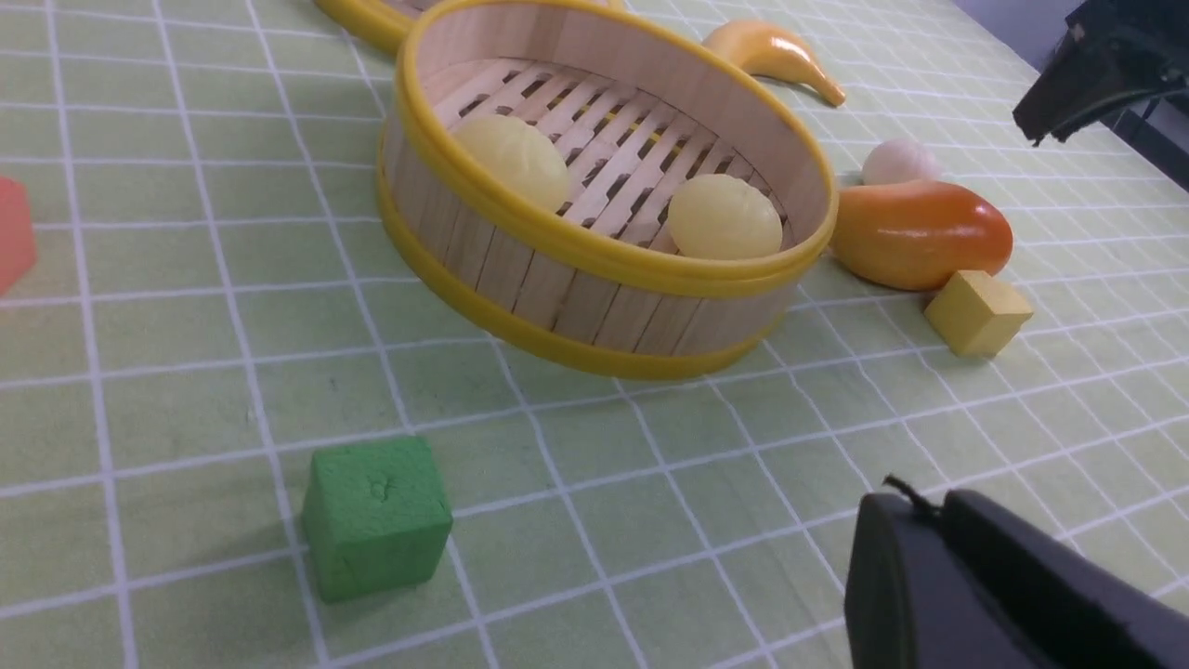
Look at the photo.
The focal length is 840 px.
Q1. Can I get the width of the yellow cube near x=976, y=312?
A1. About 48 mm across.

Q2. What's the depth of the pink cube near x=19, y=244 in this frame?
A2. About 290 mm from the camera.

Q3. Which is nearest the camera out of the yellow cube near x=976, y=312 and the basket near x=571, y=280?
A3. Pretty sure it's the basket.

